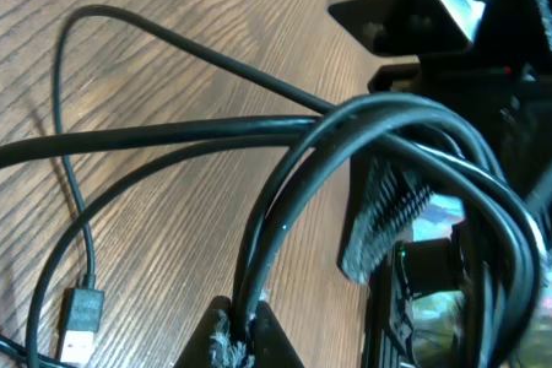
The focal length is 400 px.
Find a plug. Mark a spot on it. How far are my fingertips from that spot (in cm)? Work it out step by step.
Where the fingertips would meet: pixel (242, 318), depth ≈ 9.5 cm
Plug: pixel (82, 304), depth ≈ 17.5 cm
Forward = object depth − fingertip depth = 17.5 − 9.5 = 8.0 cm
Right of the fingertips ≈ -7.1 cm
Down from the fingertips ≈ 2.2 cm
Straight-line distance = √(forward² + right² + down²) = √(8.0² + (-7.1)² + 2.2²) = 10.9 cm
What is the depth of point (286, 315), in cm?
31.3
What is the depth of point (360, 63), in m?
0.643
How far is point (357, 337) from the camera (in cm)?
41.2
